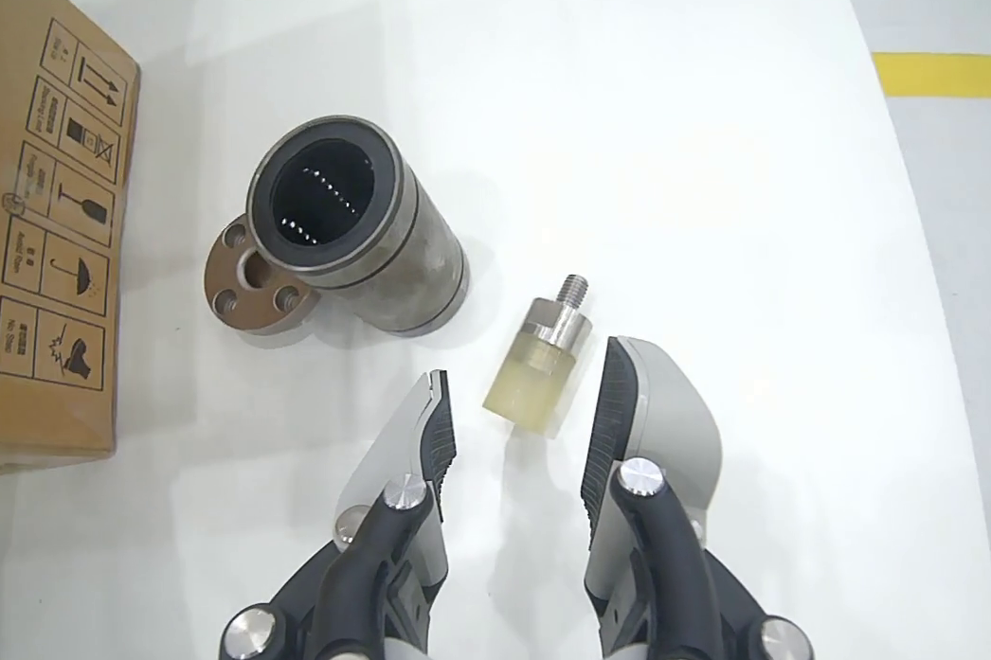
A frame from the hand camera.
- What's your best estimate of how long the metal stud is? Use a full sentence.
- The estimate for the length of the metal stud is 2.4in.
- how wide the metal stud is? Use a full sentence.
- The width of the metal stud is 1.0in.
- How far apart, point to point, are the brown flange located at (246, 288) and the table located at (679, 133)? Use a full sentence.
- The brown flange and the table are 7.7in apart.
